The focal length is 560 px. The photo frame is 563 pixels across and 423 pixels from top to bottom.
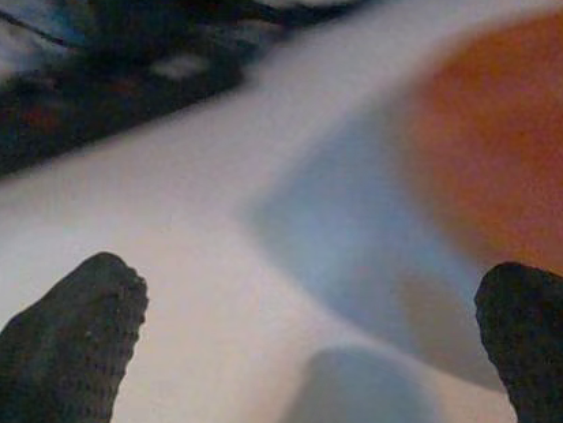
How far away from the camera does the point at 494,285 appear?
0.096 m

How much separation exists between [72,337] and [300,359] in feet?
0.295

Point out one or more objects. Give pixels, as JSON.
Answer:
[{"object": "orange plate", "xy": [533, 163]}]

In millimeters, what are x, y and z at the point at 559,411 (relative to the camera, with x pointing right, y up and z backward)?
(38, -28, -75)

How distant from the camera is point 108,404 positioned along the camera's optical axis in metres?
0.082

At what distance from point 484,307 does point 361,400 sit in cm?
4.8

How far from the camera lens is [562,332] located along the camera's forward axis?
0.075 meters

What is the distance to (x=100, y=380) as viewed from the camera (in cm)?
7.9

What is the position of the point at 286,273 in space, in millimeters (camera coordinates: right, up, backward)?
(2, -21, -184)

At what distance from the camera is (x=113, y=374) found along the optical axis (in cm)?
8.5

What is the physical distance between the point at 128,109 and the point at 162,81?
26mm

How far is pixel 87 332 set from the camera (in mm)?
76

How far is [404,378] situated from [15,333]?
3.76 inches

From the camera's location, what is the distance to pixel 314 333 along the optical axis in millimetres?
158

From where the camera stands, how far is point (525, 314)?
0.279 feet
